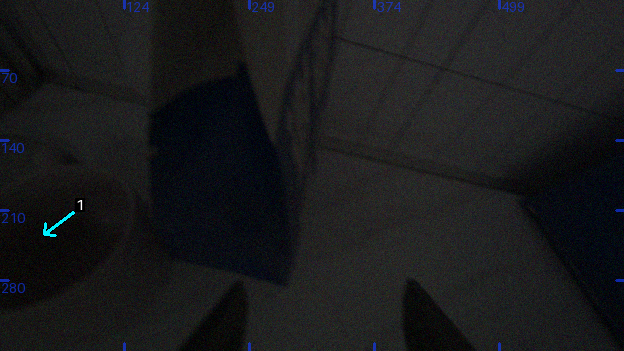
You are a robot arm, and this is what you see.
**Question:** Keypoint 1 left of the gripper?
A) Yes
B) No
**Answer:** A

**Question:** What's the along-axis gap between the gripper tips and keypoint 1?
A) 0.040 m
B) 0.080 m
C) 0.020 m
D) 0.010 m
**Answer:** B

